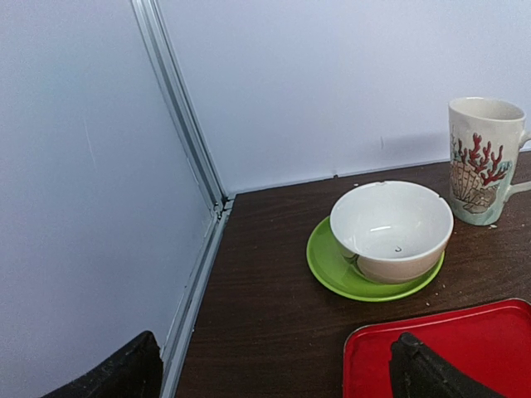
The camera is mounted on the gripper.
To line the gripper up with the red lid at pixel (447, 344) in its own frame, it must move 9.5 cm down.
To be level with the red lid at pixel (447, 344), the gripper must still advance 5.9 cm.
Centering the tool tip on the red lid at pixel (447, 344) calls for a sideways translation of 14.7 cm to the right.
